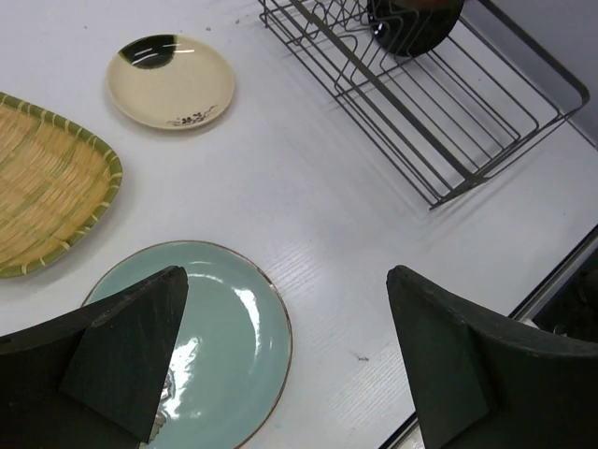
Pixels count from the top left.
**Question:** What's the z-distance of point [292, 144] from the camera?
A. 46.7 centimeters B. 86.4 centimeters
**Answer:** A

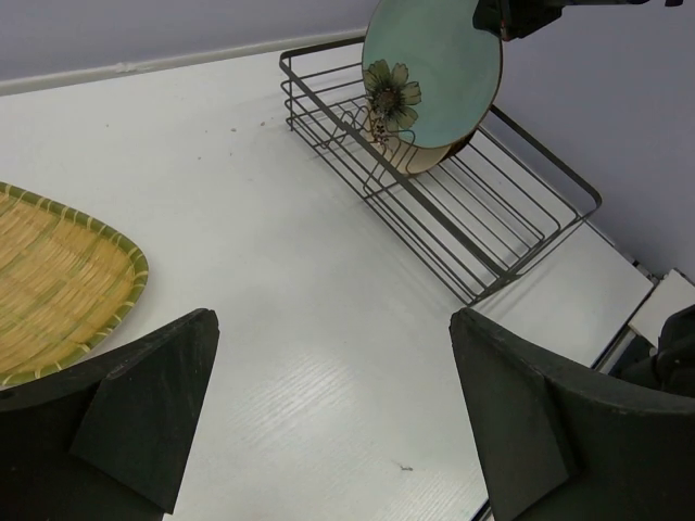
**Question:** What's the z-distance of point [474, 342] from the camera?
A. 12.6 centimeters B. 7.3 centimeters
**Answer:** A

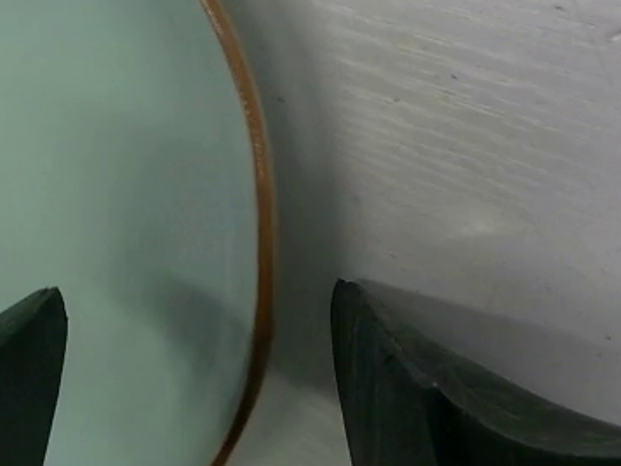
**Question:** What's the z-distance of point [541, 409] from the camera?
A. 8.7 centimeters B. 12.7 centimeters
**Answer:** A

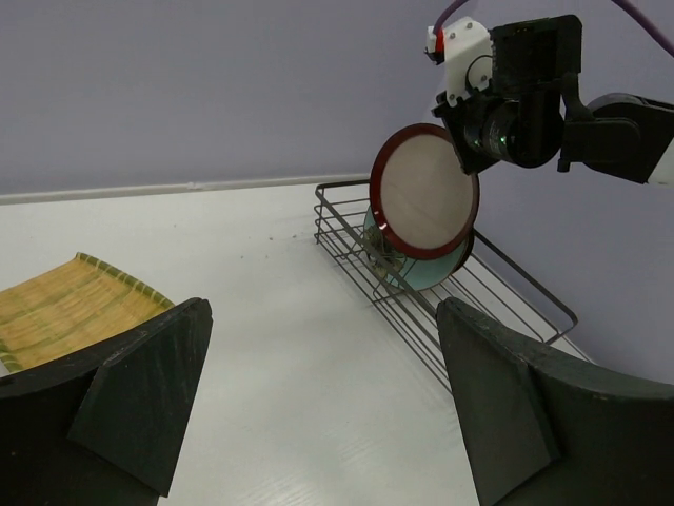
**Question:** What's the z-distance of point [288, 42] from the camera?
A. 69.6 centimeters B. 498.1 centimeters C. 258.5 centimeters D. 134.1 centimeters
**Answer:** A

